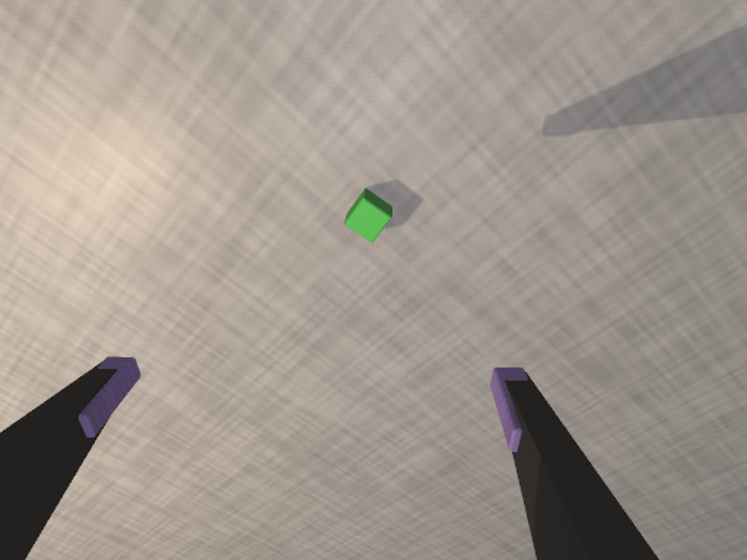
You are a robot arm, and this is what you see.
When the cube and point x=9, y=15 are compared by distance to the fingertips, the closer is the cube.
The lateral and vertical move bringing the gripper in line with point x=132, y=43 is 10.1 cm to the left and 8.0 cm up.
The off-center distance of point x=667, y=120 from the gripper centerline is 15.3 cm to the right.
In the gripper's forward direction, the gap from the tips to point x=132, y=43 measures 13.2 cm.
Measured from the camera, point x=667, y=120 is 20.4 cm away.
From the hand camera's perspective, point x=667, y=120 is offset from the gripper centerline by 4.7 cm up.
